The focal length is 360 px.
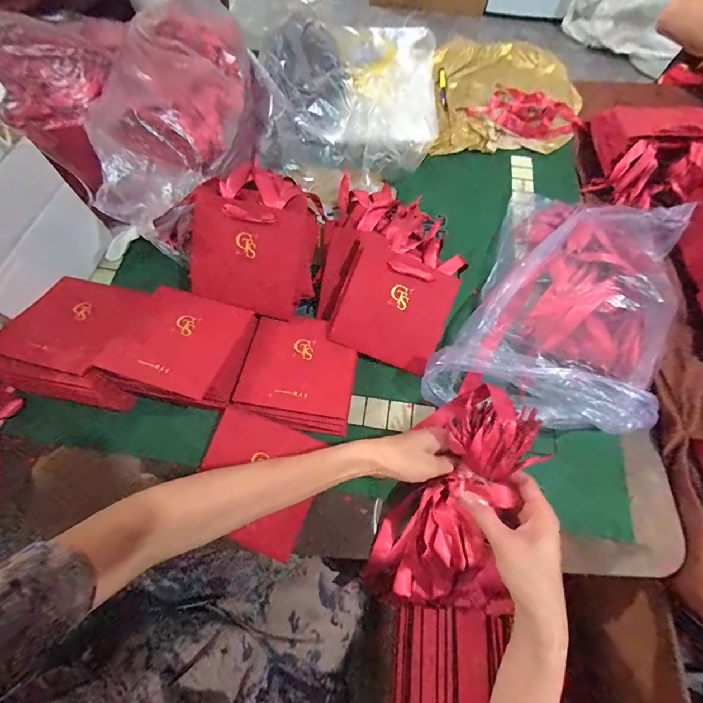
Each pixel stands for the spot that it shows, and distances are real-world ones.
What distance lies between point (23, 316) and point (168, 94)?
33.9 centimetres

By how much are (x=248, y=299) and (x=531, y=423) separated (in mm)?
376

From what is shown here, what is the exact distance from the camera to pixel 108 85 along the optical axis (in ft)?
1.520

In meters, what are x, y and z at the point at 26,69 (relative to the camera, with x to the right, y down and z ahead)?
(-0.389, -0.337, 0.430)

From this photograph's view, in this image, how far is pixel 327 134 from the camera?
639 mm

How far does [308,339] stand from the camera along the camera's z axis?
490mm

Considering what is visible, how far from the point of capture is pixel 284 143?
578 mm

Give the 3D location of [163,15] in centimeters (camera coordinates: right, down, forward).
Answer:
(-25.6, -45.6, 48.9)

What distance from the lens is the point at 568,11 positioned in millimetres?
1621

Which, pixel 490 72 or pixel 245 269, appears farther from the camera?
pixel 490 72

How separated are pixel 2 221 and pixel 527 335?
0.674 m

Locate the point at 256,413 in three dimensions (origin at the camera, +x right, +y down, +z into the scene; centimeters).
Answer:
(-11.5, 7.6, 43.8)

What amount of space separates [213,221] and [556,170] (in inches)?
26.14

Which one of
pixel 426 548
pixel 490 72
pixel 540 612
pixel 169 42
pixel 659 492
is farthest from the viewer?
pixel 490 72

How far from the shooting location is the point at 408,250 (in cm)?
48.7

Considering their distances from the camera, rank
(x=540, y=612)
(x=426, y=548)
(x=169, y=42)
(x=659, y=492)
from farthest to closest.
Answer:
1. (x=169, y=42)
2. (x=659, y=492)
3. (x=426, y=548)
4. (x=540, y=612)

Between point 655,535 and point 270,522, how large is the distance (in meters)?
0.439

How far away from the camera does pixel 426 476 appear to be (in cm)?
37.5

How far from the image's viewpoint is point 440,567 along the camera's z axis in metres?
0.372

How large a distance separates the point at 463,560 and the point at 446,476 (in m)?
0.079

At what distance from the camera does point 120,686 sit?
0.874 feet

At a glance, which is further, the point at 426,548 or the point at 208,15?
the point at 208,15
